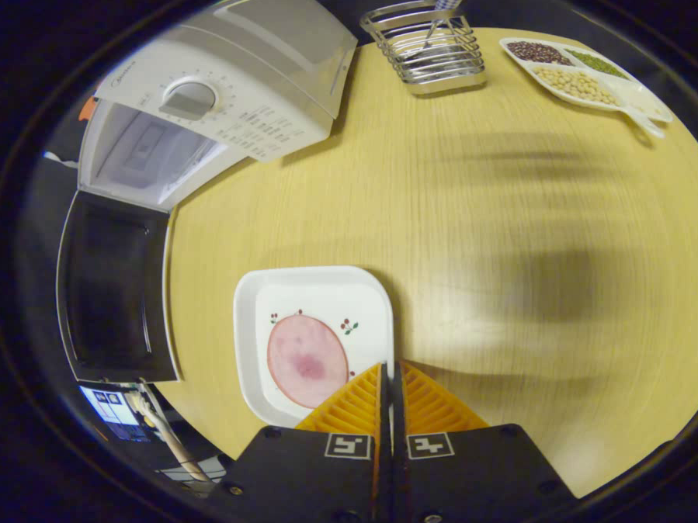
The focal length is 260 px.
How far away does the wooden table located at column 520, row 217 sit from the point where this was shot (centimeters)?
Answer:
The depth is 12.0 centimeters.
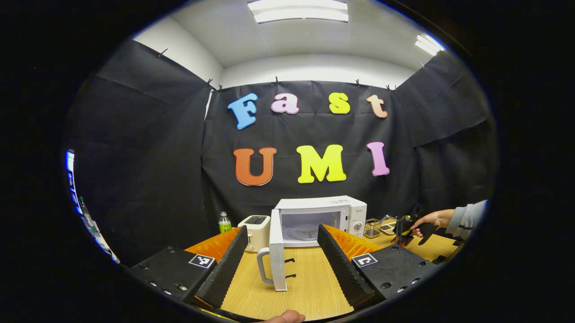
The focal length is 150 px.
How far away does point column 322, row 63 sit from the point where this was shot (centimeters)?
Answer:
The depth is 117.7 centimeters.
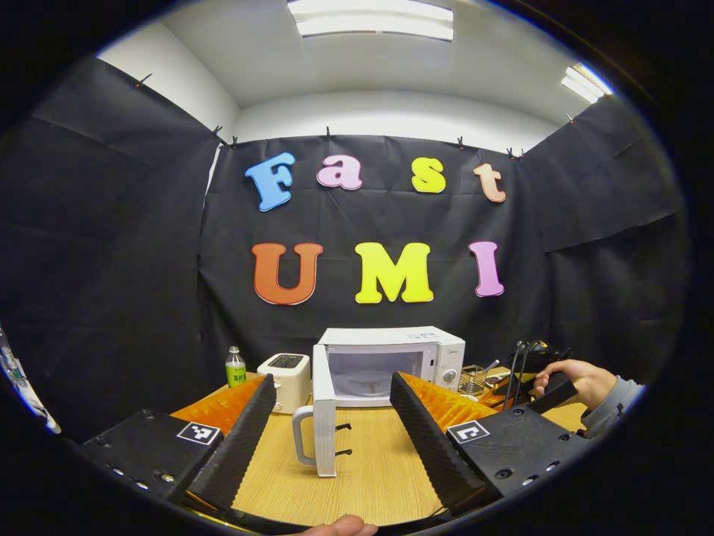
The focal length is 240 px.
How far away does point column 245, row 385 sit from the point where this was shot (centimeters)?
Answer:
The depth is 11.8 centimeters.
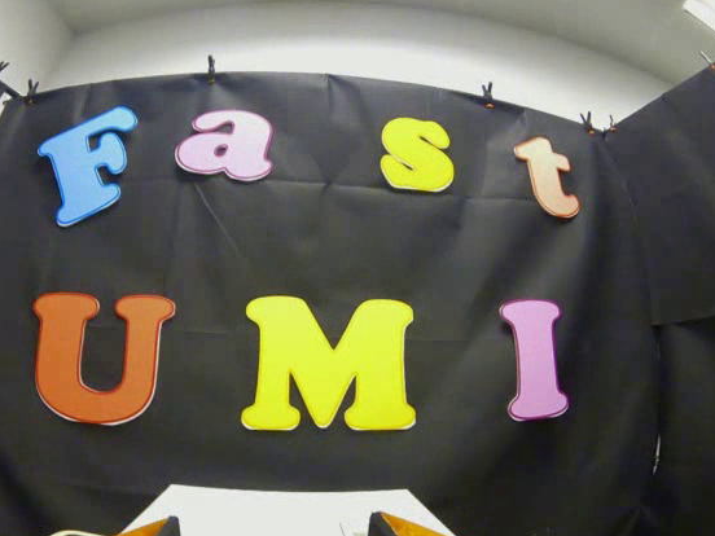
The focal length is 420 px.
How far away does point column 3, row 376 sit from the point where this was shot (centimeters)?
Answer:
The depth is 56.4 centimeters.
